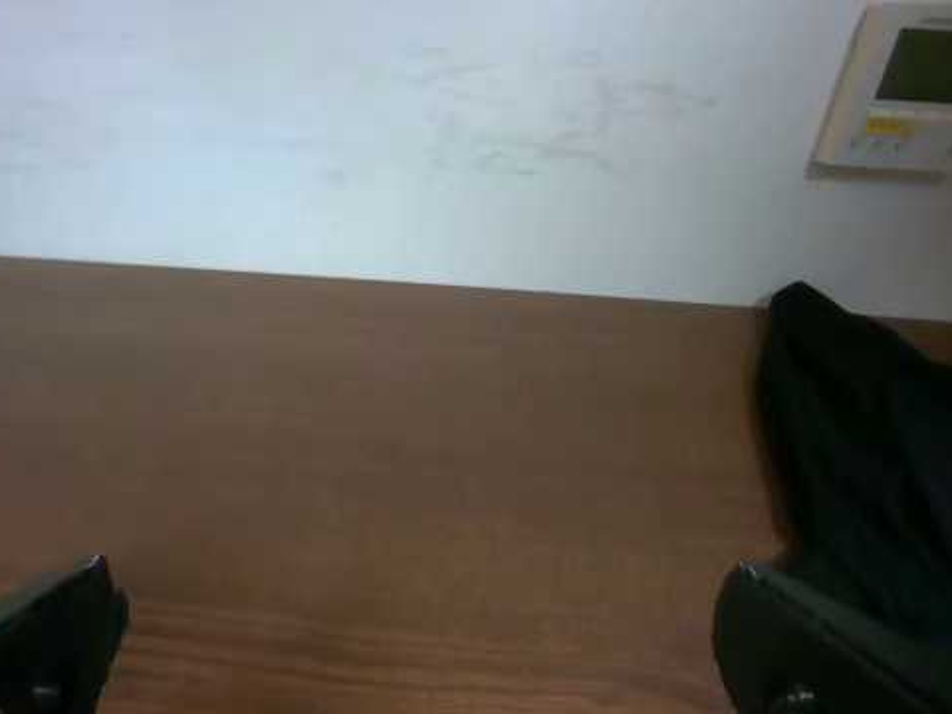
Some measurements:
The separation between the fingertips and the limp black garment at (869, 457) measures 40.1 cm.
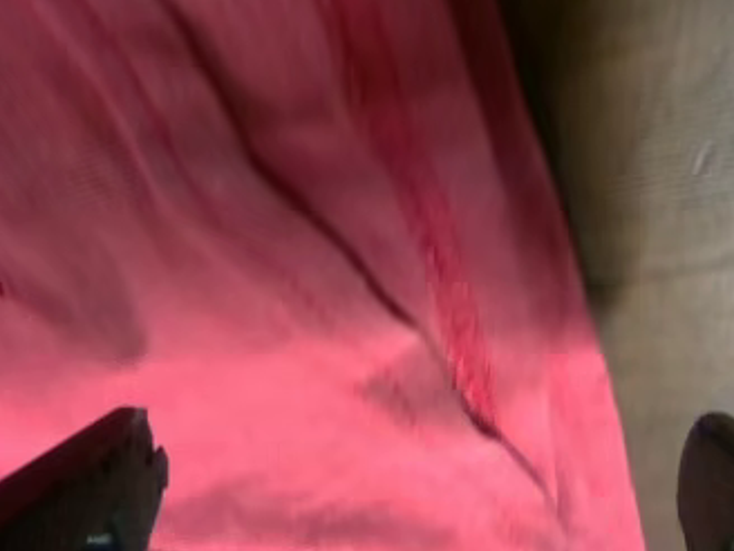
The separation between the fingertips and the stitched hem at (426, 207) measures 3.3 cm.
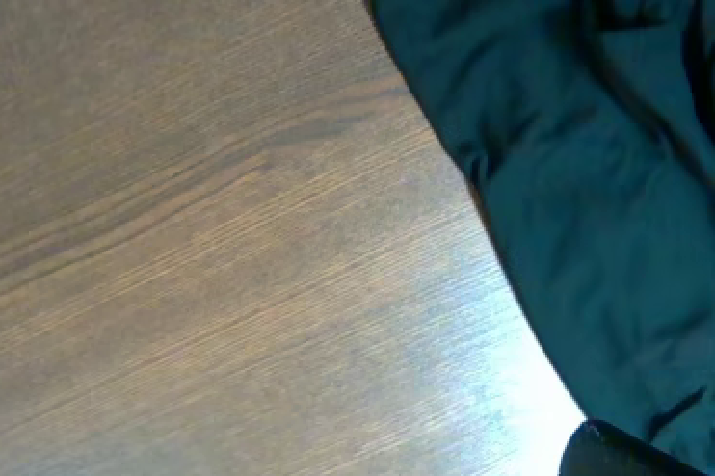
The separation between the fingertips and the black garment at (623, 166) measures 31.3 cm.
